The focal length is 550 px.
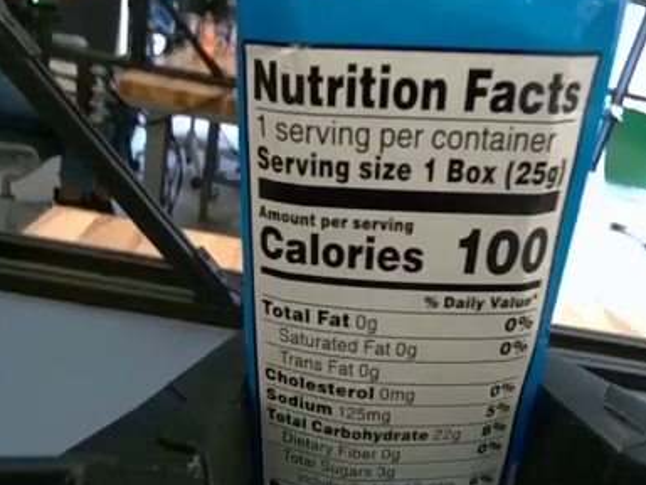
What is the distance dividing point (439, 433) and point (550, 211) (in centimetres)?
3.3

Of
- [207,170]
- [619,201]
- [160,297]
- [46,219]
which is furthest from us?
[619,201]

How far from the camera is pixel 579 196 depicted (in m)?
0.063

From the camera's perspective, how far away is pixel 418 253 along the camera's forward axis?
6.3 centimetres

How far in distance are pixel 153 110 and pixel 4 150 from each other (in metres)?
0.643

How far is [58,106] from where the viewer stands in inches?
15.70

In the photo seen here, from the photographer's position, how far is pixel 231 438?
0.222ft

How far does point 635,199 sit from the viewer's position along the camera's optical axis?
13.403 ft

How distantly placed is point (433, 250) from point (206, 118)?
147.3cm

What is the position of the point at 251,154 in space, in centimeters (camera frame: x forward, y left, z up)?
(6.3, 0.8, 1.0)

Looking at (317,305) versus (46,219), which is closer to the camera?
(317,305)

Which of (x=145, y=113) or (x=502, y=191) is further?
(x=145, y=113)

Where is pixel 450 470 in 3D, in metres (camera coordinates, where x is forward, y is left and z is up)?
(0.075, -0.018, -0.032)

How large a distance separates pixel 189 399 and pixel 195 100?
1.458 metres

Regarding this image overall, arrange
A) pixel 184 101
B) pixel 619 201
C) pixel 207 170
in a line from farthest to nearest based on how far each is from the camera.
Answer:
pixel 619 201 > pixel 207 170 > pixel 184 101

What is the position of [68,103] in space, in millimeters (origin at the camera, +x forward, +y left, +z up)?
(405, 189, 103)

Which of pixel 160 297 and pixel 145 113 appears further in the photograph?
pixel 145 113

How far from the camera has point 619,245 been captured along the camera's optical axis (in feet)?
11.252

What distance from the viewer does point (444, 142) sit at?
0.058m

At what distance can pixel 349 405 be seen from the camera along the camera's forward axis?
0.071 m

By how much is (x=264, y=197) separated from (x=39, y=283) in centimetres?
46.0

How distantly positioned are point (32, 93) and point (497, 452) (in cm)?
42.1

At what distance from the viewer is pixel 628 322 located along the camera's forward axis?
24.50 inches
